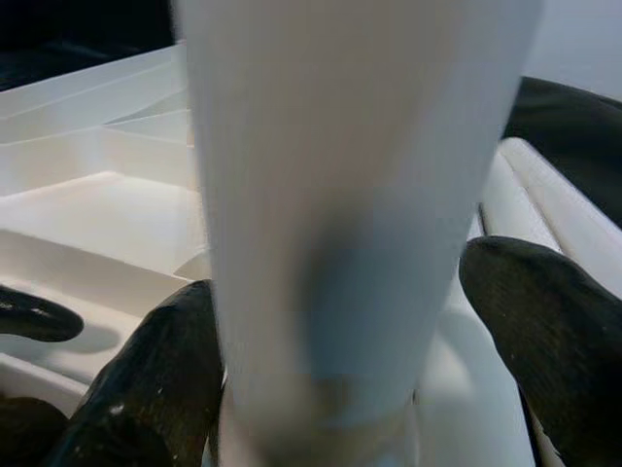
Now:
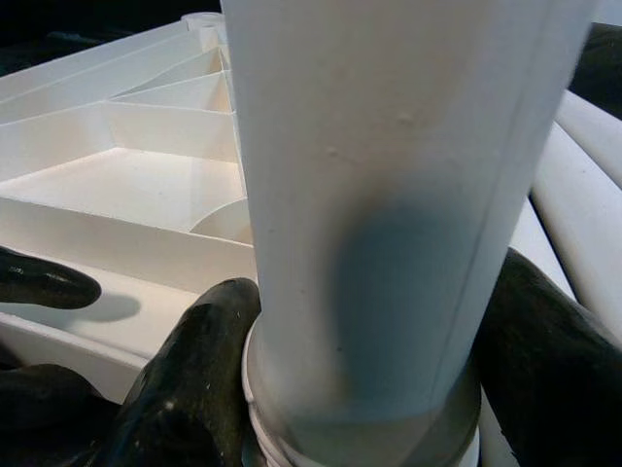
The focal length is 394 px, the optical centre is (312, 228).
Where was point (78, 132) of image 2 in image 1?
[68, 156]
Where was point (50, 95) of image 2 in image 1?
[45, 115]
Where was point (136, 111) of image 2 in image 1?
[128, 140]
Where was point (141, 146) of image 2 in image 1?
[129, 174]
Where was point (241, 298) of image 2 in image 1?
on the gripper
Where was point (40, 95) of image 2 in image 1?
[35, 115]
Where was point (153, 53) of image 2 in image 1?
[150, 79]
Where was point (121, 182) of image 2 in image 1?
[106, 210]
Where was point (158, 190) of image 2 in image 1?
[141, 221]
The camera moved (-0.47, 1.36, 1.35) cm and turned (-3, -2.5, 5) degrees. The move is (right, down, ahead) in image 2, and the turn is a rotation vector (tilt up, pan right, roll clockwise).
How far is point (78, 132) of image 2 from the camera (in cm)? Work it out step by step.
Same point in image 1: (68, 156)
Lens distortion: small
Corrected for the turn = (68, 156) rotated by (3, 2.5, -5) degrees = (83, 157)
Disparity in y = 157 - 132 = 25 px
Pixels from centre = 157 - 228 = -71 px
Depth = (focal length · move down - pixels from centre · move ahead) / disparity = (394 · 1.36 - (-71) · 1.35) / 25 = (535.84 - (-95.85)) / 25 = 631.69 / 25 = 25.3 cm
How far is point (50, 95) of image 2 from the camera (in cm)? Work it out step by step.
Same point in image 1: (45, 115)
Lens distortion: small
Corrected for the turn = (45, 115) rotated by (3, 2.5, -5) degrees = (56, 119)
Disparity in y = 119 - 95 = 24 px
Pixels from centre = 119 - 228 = -109 px
Depth = (focal length · move down - pixels from centre · move ahead) / disparity = (394 · 1.36 - (-109) · 1.35) / 24 = (535.84 - (-147.15)) / 24 = 682.99 / 24 = 28.5 cm
